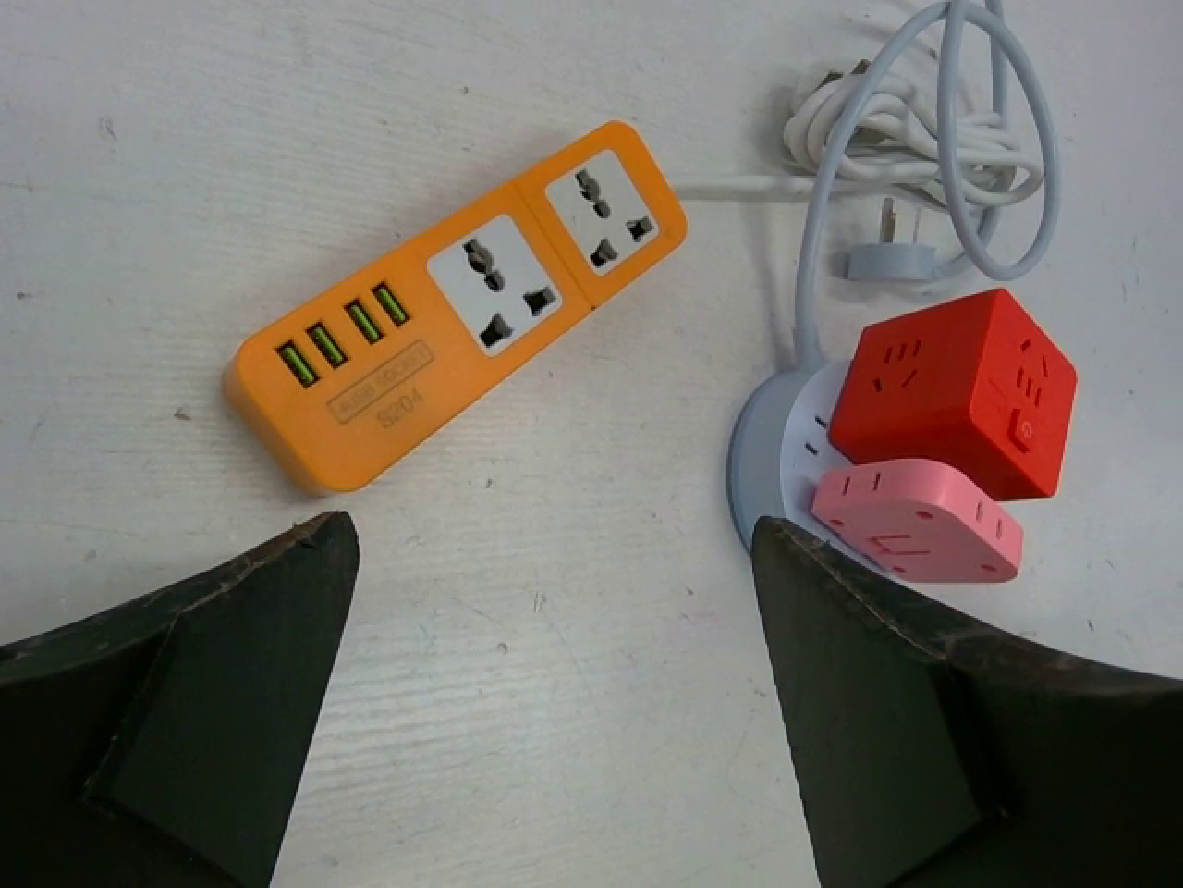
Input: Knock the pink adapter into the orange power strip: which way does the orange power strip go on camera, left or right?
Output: left
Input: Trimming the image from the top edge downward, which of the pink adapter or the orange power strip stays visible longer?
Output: the pink adapter
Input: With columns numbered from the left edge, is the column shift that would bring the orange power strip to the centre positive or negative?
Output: positive
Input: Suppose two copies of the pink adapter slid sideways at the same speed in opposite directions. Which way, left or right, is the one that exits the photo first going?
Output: right
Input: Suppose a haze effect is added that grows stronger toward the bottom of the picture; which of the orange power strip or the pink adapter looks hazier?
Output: the pink adapter
